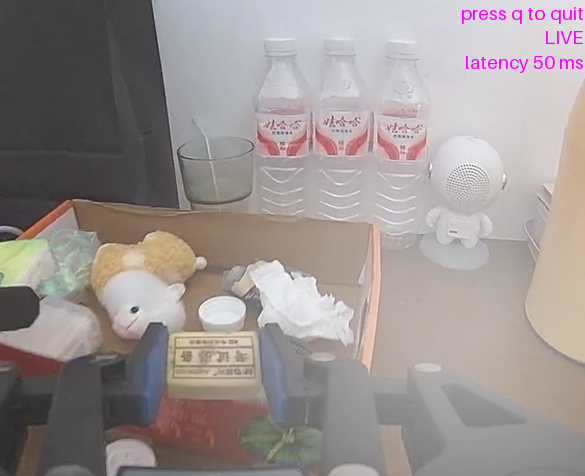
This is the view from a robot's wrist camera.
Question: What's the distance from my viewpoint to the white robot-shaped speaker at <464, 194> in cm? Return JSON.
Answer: {"value_cm": 47.0}

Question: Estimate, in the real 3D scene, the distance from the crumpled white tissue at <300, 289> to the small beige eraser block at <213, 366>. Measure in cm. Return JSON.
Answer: {"value_cm": 27.9}

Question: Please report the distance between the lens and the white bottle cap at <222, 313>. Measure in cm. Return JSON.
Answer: {"value_cm": 40.8}

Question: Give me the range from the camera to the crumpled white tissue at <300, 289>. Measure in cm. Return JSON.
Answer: {"value_cm": 40.2}

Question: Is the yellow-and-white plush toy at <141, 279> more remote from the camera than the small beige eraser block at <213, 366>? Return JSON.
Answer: {"value": true}

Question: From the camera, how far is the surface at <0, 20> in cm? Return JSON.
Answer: {"value_cm": 41.7}

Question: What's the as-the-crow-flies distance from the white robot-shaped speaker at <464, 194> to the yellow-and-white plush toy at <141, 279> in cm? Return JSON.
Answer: {"value_cm": 32.1}

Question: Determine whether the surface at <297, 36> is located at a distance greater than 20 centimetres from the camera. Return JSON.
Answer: {"value": true}

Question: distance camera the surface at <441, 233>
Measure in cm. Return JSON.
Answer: {"value_cm": 51.7}

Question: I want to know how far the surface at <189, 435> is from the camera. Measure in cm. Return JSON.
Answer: {"value_cm": 28.6}

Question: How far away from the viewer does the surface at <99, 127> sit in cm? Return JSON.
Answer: {"value_cm": 44.9}

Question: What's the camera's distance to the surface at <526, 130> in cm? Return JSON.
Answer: {"value_cm": 49.5}

